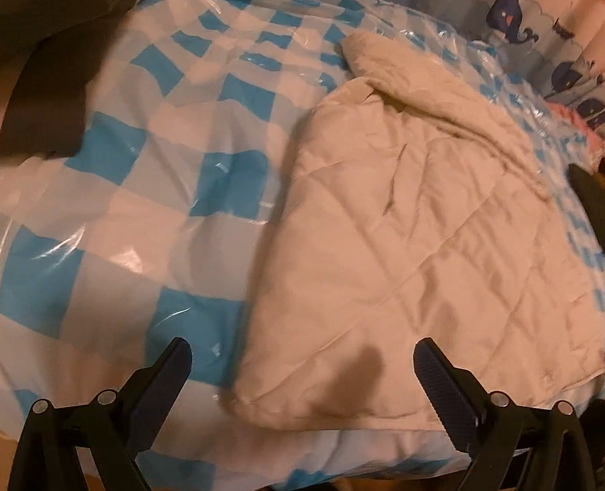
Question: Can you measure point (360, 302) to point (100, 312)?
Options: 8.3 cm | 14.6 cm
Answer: 14.6 cm

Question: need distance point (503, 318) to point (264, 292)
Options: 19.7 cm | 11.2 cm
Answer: 19.7 cm

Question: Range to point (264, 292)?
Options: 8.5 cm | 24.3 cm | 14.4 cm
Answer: 14.4 cm

